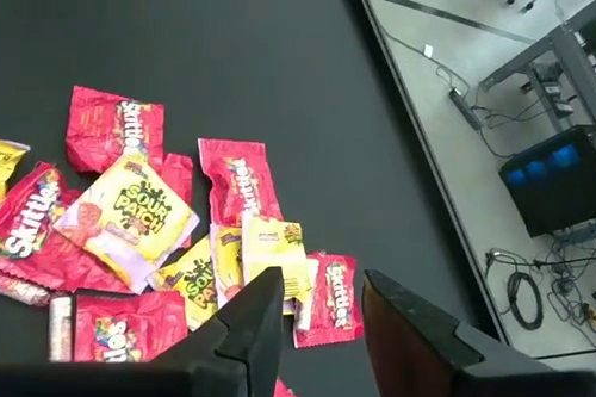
Q: If the photo were a map with north at the top, would the red packet at (132,327) be south of the yellow packet at (129,221)?
A: Yes.
Q: Which side of the yellow packet at (129,221) do I nudge, right or left, so it ends up closer to the middle of the image?
A: Left.
